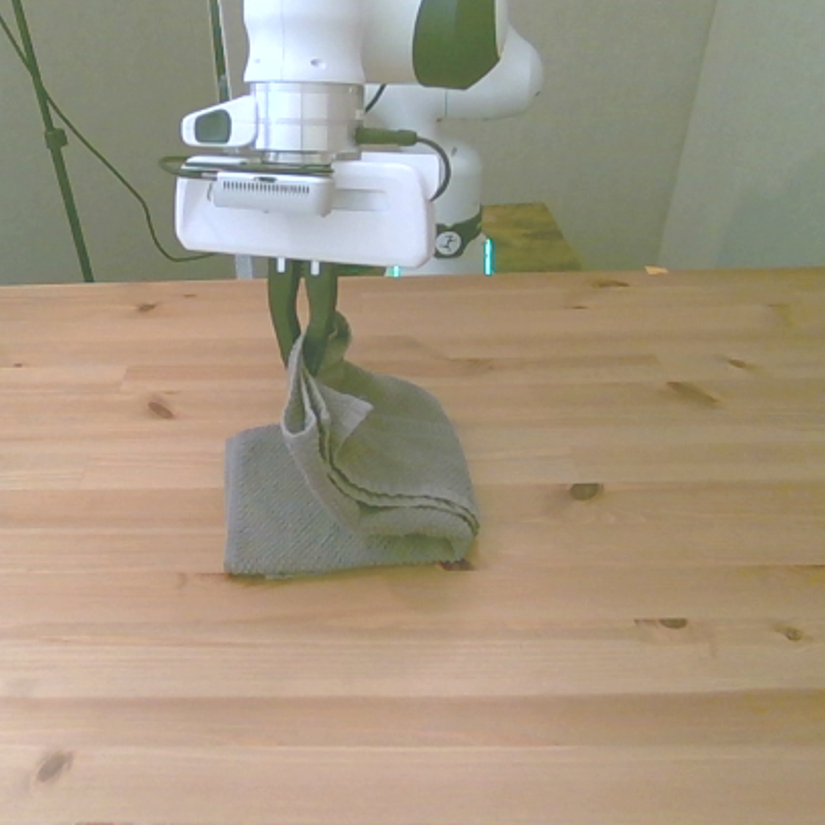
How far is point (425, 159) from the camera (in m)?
0.556
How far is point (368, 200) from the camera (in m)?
0.565
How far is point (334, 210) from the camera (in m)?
0.573
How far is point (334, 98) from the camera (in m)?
0.542
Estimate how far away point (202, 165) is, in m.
0.594
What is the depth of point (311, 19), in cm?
52.2
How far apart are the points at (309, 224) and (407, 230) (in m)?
0.073
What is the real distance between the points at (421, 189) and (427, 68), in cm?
10.7
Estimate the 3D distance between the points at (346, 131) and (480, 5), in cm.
13.3
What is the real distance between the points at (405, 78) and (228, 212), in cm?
17.2
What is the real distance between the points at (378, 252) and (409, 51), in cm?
15.4
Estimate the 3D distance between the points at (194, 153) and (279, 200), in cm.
7.3
